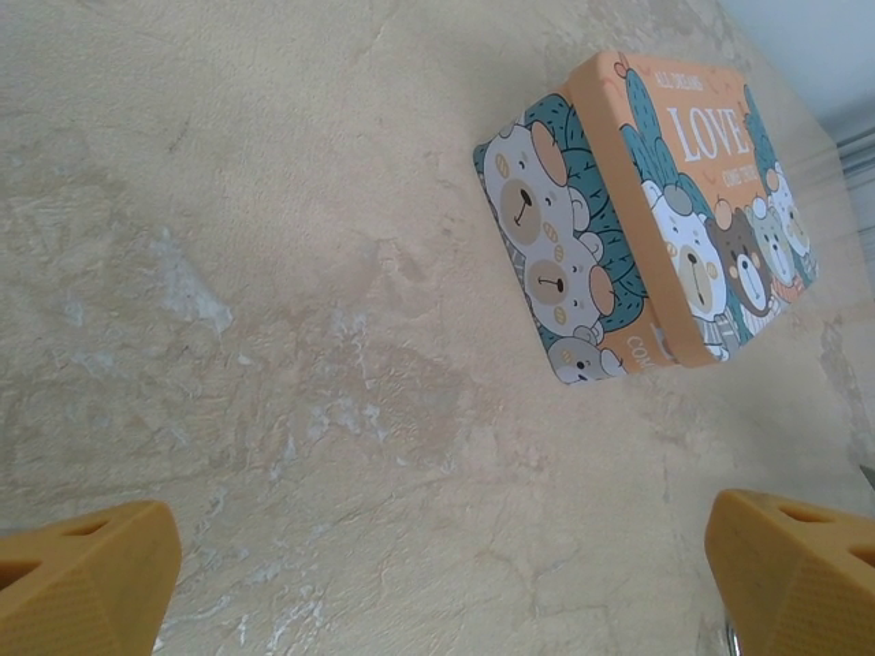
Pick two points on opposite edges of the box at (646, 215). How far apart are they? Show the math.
Actual size ~ 12.1 cm
Endpoints: (588, 62), (703, 363)
Size in the image = sqrt((703 - 588)**2 + (363 - 62)**2) = 322 px
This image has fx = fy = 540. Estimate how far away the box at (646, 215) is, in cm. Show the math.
Depth = focal length * actual size / size in the image = 540 * 12.1 / 322 = 20.3 cm
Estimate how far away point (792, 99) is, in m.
0.671
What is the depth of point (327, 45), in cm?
21.5
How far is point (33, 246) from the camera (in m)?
0.137
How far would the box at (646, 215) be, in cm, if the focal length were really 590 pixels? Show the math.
Depth = focal length * actual size / size in the image = 590 * 12.1 / 322 = 22.2 cm
